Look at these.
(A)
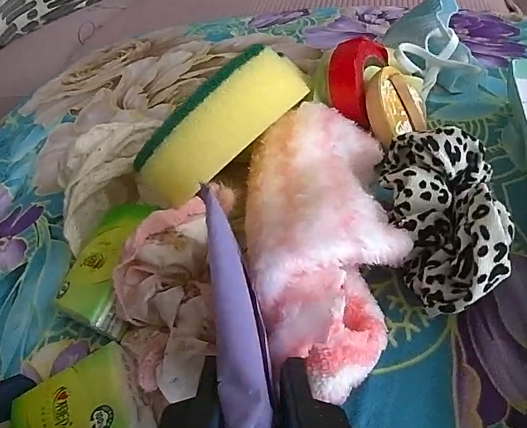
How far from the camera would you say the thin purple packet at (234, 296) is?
11.5cm
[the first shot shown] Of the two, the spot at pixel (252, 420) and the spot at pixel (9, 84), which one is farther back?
the spot at pixel (9, 84)
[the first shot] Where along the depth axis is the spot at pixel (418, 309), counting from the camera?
15.6cm
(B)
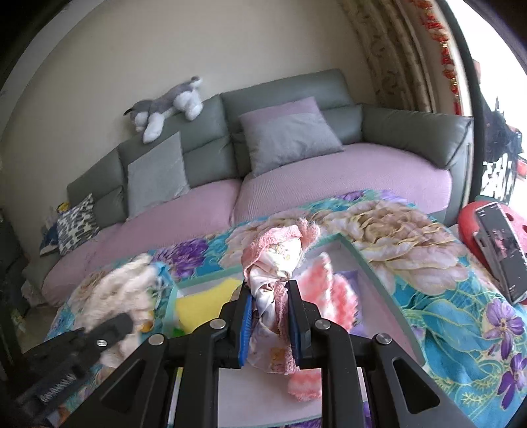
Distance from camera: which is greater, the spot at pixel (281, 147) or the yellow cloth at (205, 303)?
the spot at pixel (281, 147)
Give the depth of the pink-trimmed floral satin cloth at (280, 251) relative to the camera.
11.2cm
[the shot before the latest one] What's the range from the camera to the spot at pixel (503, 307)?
14.4cm
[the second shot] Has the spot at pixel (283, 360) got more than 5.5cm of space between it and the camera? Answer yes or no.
yes
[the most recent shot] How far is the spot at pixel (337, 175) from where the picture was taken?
57.3cm
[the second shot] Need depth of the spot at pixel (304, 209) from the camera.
46.8cm
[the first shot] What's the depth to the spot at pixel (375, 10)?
39.6cm
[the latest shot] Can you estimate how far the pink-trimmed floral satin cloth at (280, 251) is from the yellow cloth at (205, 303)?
15.7cm
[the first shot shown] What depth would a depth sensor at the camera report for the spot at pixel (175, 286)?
15.4cm
